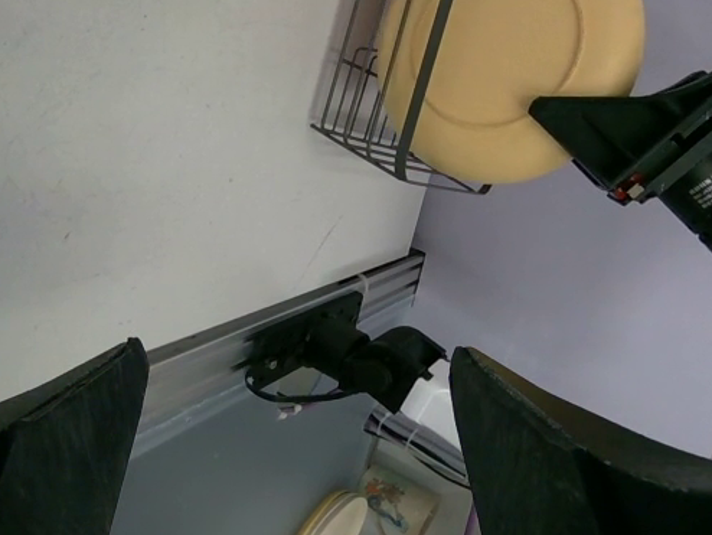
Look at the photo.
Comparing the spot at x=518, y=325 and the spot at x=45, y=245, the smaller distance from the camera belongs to the spot at x=45, y=245.
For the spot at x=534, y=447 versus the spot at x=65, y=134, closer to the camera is the spot at x=534, y=447.
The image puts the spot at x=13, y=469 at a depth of 82mm.
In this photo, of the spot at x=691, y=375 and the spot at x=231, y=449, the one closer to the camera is the spot at x=231, y=449.
